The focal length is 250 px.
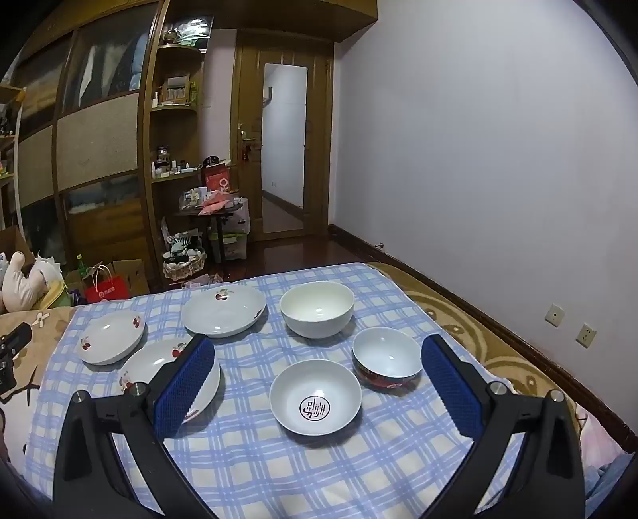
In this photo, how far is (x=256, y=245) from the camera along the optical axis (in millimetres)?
2122

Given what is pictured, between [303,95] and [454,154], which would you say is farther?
[303,95]

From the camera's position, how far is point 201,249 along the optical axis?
1.503 meters

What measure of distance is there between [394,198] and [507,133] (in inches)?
36.07

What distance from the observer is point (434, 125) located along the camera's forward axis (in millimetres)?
1140

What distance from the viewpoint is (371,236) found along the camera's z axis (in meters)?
1.922

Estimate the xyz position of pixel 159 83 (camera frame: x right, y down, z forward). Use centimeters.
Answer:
(-102.6, -116.5, 100.7)

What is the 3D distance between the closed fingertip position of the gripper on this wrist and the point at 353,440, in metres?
0.229

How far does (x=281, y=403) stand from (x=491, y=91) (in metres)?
1.437

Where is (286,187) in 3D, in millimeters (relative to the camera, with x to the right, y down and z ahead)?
(-297, -701, 2149)

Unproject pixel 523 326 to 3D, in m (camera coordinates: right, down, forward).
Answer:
(0.987, 0.299, 0.853)

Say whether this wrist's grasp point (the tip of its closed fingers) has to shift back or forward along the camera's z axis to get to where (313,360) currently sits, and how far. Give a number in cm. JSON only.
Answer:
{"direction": "forward", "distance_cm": 18.9}

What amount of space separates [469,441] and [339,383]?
0.210 meters

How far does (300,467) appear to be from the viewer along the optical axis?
0.714ft

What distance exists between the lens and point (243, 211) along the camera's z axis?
163.8cm

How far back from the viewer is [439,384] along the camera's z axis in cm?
7.9

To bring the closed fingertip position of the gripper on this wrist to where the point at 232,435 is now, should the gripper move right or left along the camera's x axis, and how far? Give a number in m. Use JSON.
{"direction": "left", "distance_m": 0.114}

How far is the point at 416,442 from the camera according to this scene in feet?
0.770

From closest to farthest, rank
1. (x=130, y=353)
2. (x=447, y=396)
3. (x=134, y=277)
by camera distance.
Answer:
(x=447, y=396) < (x=130, y=353) < (x=134, y=277)

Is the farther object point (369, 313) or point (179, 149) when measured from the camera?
point (179, 149)

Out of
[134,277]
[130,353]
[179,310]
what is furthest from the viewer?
[134,277]

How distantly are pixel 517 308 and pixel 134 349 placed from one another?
1.421 meters

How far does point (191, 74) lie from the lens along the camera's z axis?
1.096 metres

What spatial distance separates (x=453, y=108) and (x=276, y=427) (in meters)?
1.503

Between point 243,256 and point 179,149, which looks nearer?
point 179,149

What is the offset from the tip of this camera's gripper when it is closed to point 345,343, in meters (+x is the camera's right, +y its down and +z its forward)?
(0.046, 0.103, 0.289)

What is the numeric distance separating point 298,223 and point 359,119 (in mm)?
1124
